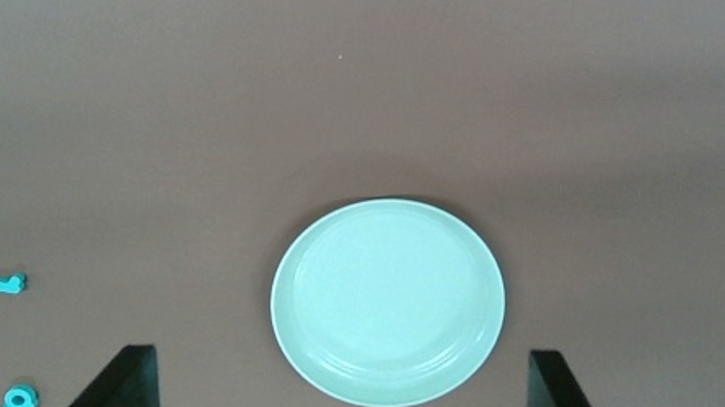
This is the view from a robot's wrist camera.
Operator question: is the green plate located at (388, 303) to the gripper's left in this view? nope
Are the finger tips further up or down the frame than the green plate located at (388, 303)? down
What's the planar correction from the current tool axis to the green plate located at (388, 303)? 1.3 cm to the right, then 13.4 cm down
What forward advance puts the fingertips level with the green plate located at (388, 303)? about 37.7 cm
